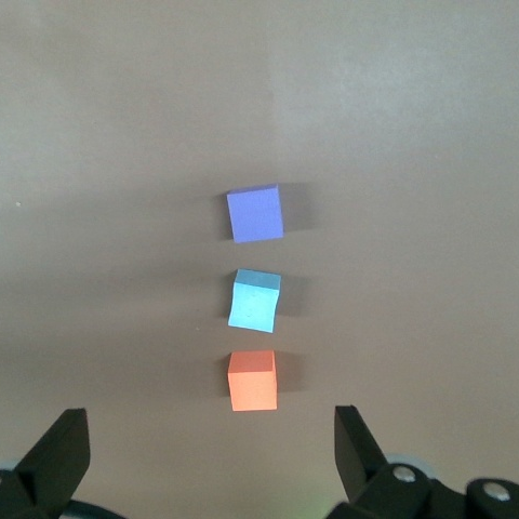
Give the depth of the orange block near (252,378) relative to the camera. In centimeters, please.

57 cm

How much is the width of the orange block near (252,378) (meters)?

0.06 m

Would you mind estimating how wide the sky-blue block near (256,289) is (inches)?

2 in

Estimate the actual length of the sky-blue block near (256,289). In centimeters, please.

8 cm

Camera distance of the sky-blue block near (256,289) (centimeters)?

54 cm

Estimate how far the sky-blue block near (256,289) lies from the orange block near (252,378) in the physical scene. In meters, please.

0.13 m

